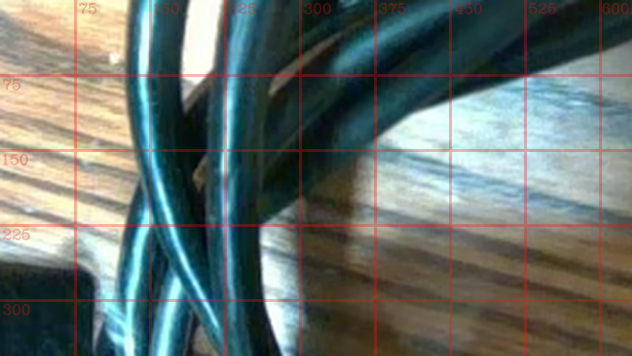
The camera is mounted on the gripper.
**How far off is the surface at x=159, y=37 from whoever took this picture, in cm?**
about 8.1 centimetres

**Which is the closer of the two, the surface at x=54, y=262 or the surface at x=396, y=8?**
the surface at x=396, y=8

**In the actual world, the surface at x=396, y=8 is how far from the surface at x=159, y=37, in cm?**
about 2.4 centimetres

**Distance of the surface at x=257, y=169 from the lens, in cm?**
about 7.8 centimetres

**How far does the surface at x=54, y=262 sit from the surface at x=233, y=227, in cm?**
about 4.6 centimetres

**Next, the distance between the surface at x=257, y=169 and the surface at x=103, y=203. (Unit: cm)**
about 3.7 centimetres

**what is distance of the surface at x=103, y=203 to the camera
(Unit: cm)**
about 10.8 centimetres

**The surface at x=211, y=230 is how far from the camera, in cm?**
about 8.1 centimetres

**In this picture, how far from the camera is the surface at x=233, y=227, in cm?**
about 8.0 centimetres

